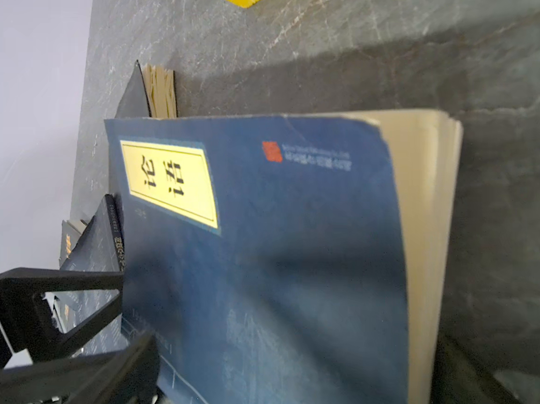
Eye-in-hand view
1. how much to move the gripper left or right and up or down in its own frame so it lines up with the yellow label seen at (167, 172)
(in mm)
left by 56 millimeters and up by 22 millimeters
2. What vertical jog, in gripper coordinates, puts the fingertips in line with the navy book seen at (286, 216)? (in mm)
up by 33 millimeters
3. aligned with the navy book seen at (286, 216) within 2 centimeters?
no
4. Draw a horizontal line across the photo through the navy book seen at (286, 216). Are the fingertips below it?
yes
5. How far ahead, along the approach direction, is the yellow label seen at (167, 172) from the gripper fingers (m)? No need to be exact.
0.07 meters
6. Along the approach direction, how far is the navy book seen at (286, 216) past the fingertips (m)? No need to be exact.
0.02 meters
